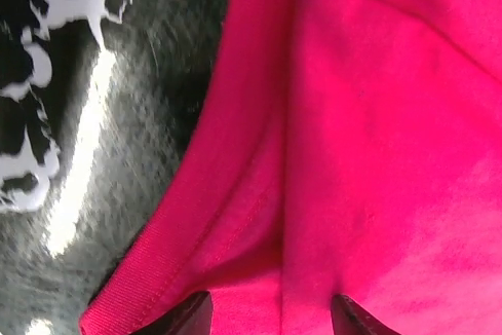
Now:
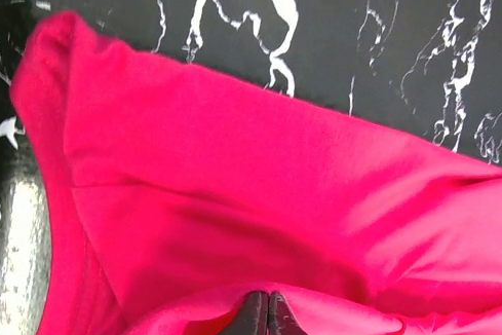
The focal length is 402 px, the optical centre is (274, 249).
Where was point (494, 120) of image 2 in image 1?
out of view
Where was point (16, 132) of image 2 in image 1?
[106, 16]
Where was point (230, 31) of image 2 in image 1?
out of view
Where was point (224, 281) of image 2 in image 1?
hidden
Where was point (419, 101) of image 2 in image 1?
out of view
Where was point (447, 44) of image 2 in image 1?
out of view
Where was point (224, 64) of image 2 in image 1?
out of view
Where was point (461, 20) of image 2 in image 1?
out of view
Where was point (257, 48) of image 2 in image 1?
out of view
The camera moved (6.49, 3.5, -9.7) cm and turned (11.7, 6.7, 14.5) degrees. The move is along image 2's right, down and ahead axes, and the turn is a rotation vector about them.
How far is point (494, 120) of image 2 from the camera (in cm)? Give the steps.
Same point in image 1: out of view, so can't triangulate
Estimated depth ~ 29.5 cm
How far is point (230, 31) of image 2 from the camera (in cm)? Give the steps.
Same point in image 1: out of view, so can't triangulate
Estimated depth ~ 22.0 cm
